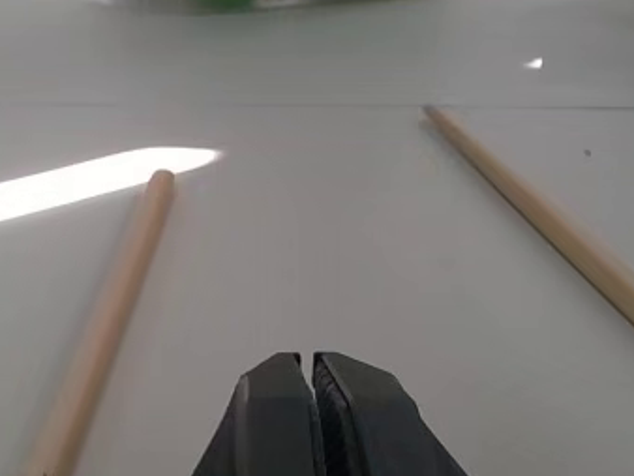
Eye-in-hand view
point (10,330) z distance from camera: 17.1 centimeters
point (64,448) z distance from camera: 13.5 centimeters
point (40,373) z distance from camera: 15.7 centimeters
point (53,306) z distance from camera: 18.1 centimeters
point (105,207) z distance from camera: 23.4 centimeters
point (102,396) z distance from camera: 15.0 centimeters
